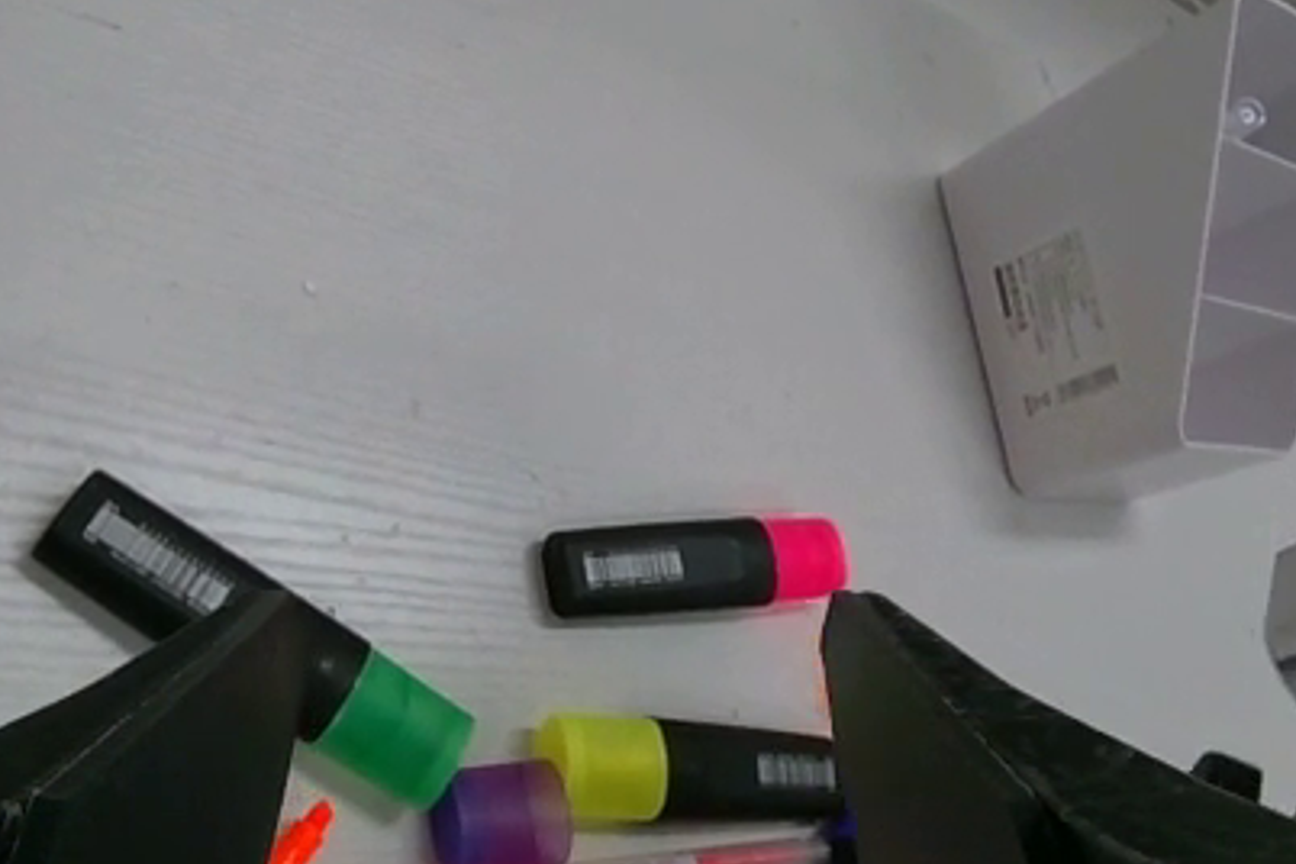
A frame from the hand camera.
Q1. In this picture, how far from the camera is the orange cap at (301,839)? Write numbers in words.
A1. twenty-seven centimetres

Q2. Tell me which of the purple cap at (504,817) and the white box at (1139,233) sits nearer to the lens.
A2. the purple cap

Q3. depth of the pink highlighter at (681,565)
Write numbers in words.
A3. thirty-six centimetres

